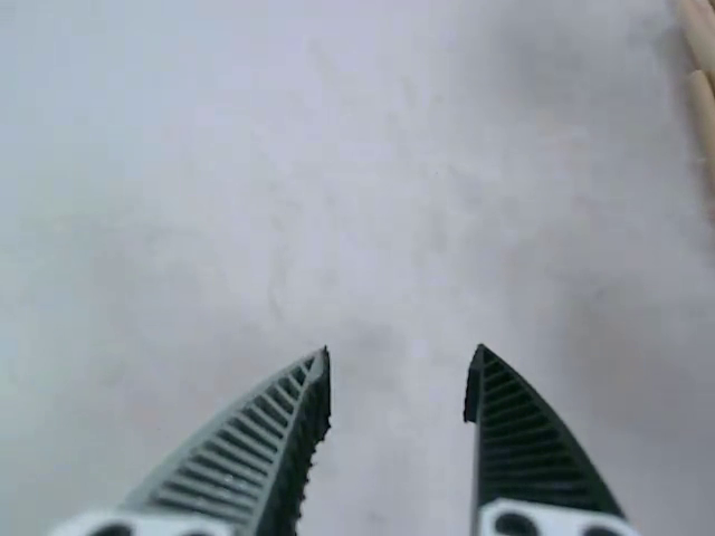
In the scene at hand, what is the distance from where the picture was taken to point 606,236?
0.159 metres

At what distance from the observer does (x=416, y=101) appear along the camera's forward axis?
0.179 m

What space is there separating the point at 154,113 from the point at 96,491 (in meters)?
0.142

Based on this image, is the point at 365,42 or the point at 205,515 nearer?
the point at 205,515

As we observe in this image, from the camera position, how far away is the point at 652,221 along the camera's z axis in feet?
0.515

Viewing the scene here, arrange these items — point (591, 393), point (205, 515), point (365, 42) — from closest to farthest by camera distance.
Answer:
1. point (205, 515)
2. point (591, 393)
3. point (365, 42)

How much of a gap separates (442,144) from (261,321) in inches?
3.46

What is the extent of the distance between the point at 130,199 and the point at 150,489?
0.139 m

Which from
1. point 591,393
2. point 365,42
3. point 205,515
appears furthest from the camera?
point 365,42

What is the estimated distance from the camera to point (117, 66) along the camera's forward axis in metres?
0.206

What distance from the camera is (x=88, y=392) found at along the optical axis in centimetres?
18.6

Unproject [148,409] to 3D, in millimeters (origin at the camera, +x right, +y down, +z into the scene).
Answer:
(-75, 50, 181)

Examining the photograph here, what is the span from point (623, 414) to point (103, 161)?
206 millimetres

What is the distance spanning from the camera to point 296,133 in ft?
0.610

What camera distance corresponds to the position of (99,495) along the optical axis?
179 mm

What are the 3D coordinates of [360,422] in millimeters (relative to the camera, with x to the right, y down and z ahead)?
(1, 50, 165)

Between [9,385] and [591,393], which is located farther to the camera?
[9,385]

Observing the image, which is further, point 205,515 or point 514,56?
point 514,56

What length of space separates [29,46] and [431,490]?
9.50 inches

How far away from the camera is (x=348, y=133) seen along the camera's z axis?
18.2 cm

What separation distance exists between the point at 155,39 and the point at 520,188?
0.509 ft

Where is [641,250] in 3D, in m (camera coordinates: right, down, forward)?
(0.088, -0.006, 0.156)

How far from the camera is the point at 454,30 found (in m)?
0.180
